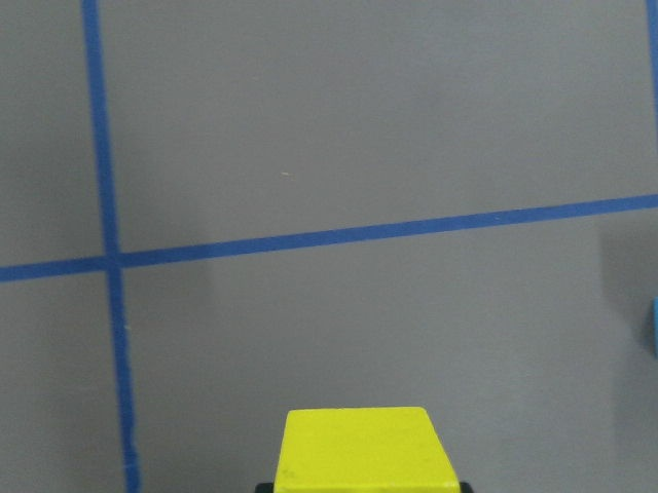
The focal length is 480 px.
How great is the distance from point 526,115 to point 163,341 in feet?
0.980

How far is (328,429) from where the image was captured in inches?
6.00

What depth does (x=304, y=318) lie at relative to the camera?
1.074 feet

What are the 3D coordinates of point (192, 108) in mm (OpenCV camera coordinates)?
(-89, -92, 313)

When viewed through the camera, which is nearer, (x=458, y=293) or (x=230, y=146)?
(x=230, y=146)

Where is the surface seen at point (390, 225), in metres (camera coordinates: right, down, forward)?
(0.043, -0.016, 0.333)

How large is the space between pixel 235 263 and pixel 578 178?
0.256 meters

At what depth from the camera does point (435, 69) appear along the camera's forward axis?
0.334m

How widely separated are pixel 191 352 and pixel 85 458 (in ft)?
0.316

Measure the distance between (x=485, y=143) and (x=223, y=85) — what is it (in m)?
0.186

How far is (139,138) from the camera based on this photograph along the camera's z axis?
309mm

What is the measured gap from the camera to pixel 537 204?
0.347 metres

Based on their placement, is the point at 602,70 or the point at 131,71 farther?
the point at 602,70

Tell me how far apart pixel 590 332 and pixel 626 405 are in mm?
65

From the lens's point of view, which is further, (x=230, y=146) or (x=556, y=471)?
(x=556, y=471)

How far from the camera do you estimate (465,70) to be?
0.337m

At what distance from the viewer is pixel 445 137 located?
1.106 feet

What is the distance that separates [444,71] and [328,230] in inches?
5.48

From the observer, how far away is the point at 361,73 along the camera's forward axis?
0.327 meters

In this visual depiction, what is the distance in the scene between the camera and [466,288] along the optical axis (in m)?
0.342

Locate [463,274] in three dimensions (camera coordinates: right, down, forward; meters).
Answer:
(0.096, 0.019, 0.341)
